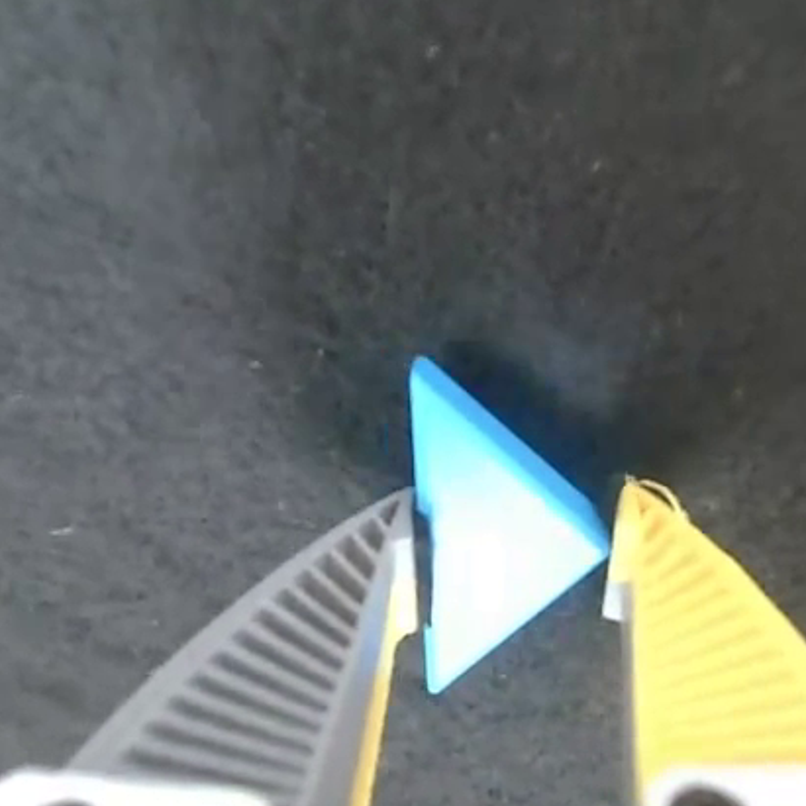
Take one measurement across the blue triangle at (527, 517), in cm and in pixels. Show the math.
Physical size ~ 2.2 cm
Opposite edges: (427, 525), (597, 513)
Apparent size = sqrt((597 - 427)**2 + (525 - 513)**2) = 170 px
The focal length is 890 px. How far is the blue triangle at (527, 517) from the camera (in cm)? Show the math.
Distance from the camera = focal length * physical size / apparent size = 890 * 2.2 / 170 = 11.5 cm
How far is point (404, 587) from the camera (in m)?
0.109
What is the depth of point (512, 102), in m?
0.095
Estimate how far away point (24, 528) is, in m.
0.122
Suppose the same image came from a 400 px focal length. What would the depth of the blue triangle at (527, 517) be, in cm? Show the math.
Distance from the camera = focal length * physical size / apparent size = 400 * 2.2 / 170 = 5.2 cm
